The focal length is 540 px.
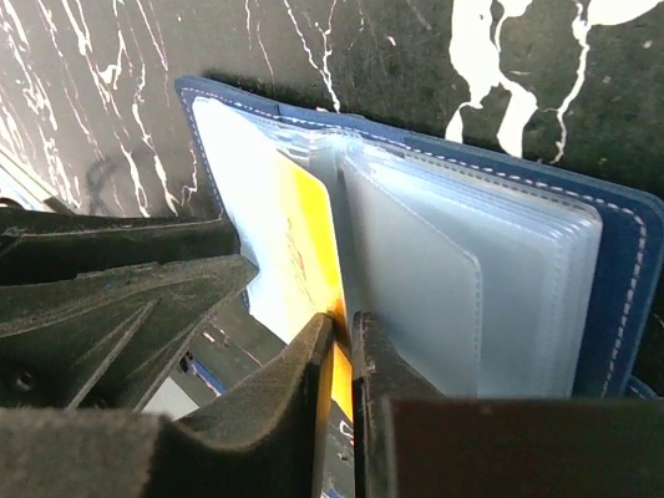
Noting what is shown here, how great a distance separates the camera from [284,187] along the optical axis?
0.152 m

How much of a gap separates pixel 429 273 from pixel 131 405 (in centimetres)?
12.7

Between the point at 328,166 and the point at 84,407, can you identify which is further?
the point at 84,407

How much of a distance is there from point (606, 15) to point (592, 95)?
0.013 metres

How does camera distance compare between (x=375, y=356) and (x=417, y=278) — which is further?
(x=417, y=278)

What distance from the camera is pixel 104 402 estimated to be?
189 millimetres

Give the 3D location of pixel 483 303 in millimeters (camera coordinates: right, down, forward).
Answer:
(33, 12, 114)

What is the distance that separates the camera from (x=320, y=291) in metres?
0.157

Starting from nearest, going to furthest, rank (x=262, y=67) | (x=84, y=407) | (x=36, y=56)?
(x=262, y=67) → (x=84, y=407) → (x=36, y=56)

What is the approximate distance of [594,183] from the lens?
94 mm

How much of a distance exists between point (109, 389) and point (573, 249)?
16.2 cm

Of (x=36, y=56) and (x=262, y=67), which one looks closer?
(x=262, y=67)

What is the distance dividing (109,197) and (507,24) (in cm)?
28.9

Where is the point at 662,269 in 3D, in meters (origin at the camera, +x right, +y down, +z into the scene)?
(0.060, 0.004, 0.094)

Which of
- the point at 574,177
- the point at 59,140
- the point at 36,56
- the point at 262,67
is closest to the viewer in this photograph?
the point at 574,177

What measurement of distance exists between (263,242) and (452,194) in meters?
0.088

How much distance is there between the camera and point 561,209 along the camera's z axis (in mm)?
97

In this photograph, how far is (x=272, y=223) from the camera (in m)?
0.172

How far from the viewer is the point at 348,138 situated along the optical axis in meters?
0.136

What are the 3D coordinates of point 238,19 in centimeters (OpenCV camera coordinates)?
(-2.6, -6.5, 15.5)

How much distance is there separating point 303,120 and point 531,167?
0.069 m

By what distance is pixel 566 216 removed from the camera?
0.312ft

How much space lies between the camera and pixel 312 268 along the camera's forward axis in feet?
0.515
